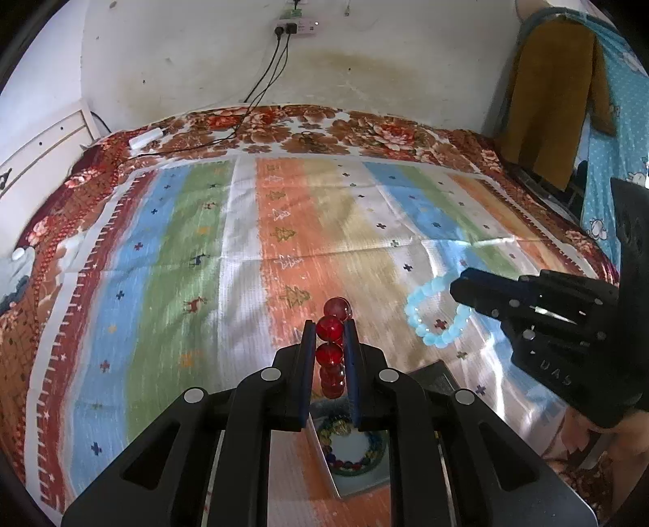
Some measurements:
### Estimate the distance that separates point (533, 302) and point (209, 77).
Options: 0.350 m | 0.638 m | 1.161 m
1.161 m

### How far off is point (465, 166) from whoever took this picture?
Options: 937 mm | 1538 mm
937 mm

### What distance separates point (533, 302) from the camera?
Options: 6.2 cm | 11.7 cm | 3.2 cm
11.7 cm

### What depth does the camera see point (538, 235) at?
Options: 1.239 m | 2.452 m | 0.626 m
0.626 m

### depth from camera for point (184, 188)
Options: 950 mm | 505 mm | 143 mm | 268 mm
505 mm

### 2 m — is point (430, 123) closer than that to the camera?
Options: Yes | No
Yes

